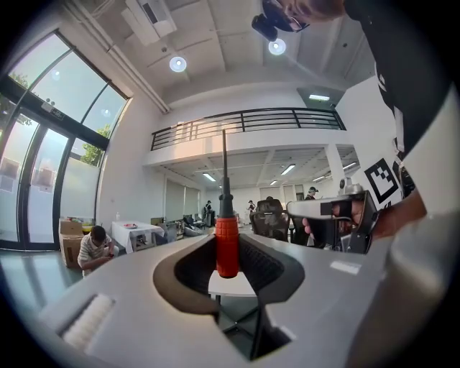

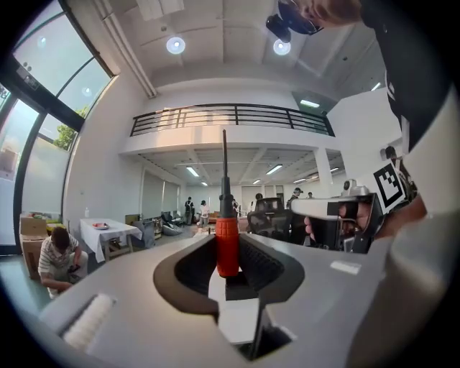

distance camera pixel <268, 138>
Approx. 2.30m.
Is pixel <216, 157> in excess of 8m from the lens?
No.
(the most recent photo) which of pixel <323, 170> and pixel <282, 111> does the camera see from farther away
Pixel <282, 111>.
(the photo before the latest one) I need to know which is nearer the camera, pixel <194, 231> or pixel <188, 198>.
Pixel <194, 231>.
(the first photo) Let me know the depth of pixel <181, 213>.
Approx. 5.24m.
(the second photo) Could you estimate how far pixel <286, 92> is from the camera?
Approx. 3.03m.
